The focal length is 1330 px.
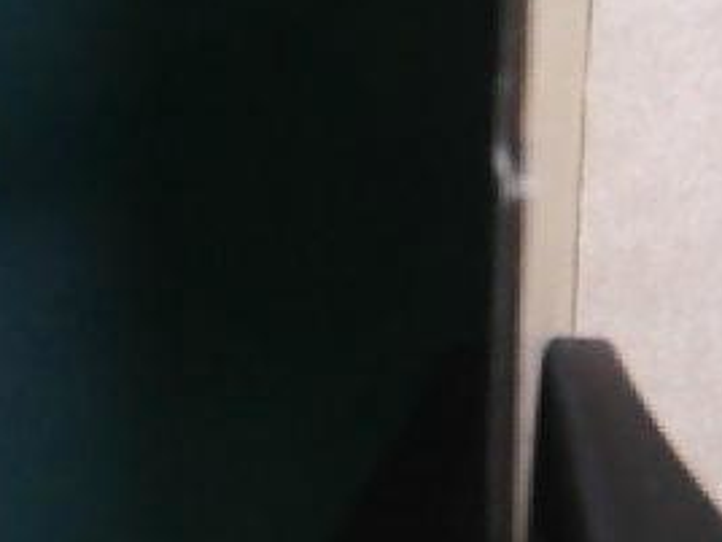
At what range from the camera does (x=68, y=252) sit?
0.164m

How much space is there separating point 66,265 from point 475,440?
80 millimetres

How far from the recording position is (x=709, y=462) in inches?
8.49

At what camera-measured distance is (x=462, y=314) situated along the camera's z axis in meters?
0.189

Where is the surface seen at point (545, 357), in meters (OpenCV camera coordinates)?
(0.016, 0.007, 0.114)

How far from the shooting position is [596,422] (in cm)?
10.0

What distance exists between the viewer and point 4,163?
0.517ft

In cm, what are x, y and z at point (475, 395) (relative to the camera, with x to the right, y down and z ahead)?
(0.9, 1.0, 10.7)

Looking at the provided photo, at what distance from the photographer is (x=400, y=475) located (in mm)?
95

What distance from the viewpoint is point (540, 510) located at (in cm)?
10.9

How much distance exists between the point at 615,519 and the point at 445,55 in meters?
0.095

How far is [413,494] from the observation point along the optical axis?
93mm

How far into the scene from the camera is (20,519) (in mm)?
177

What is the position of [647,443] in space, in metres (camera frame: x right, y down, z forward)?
(0.021, 0.012, 0.097)
